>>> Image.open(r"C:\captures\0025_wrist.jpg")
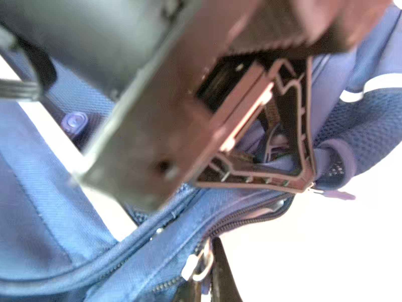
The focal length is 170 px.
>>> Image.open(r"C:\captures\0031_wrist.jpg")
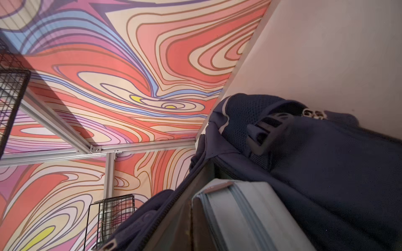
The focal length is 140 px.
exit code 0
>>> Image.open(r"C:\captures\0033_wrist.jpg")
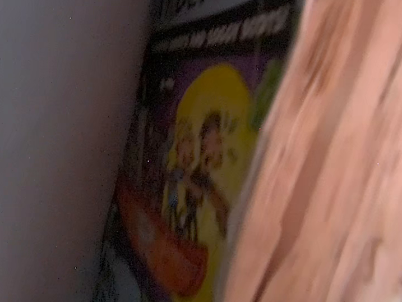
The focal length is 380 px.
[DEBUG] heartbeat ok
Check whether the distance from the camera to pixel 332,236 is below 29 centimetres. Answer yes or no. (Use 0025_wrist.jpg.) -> Yes.
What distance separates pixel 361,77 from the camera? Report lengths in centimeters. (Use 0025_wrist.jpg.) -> 11.2 centimetres.
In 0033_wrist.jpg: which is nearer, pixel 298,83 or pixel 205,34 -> Pixel 298,83.
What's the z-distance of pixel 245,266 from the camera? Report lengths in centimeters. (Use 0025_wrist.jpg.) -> 11.6 centimetres.
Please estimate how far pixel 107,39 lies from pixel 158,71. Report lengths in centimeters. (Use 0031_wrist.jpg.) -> 11.1 centimetres.
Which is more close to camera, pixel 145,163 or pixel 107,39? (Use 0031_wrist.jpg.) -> Pixel 107,39.
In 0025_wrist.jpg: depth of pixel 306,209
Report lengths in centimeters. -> 12.5 centimetres.
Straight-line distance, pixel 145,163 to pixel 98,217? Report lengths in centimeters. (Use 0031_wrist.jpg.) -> 23.2 centimetres.
